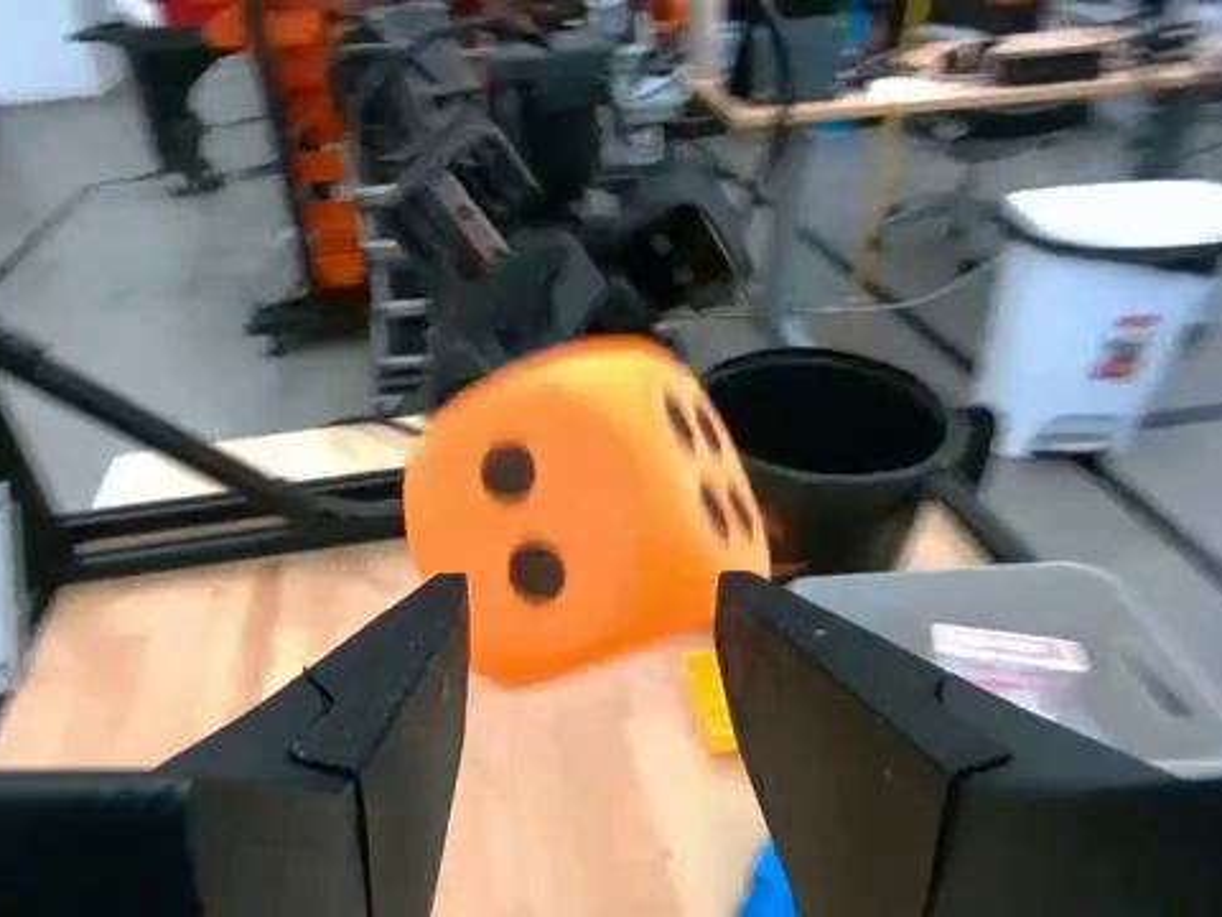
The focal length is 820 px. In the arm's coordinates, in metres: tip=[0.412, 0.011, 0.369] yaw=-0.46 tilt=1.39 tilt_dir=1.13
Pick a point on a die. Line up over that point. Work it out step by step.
Die: at (576, 485)
Spot straight below the gripper: below the picture
Gap right in the picture ≈ 0.002 m
Gap up in the picture ≈ 0.089 m
Picture right, in the arm's axes = (cos(yaw), sin(yaw)) = (cos(-0.46), sin(-0.46)) = (0.896, -0.444)
Picture up, in the arm's axes = (-sin(yaw), cos(yaw)) = (0.444, 0.896)
Move = gap right · picture right + gap up · picture up = 0.002 · (0.896, -0.444) + 0.089 · (0.444, 0.896) = (0.041, 0.079) m
Goal = tip + move = (0.412, 0.011) + (0.041, 0.079) = (0.453, 0.090) m
Distance to move = √(0.041² + 0.079²) = 0.089 m
Lined up before moving (within 0.02 m)? 0.089 ≥ 0.02, so no
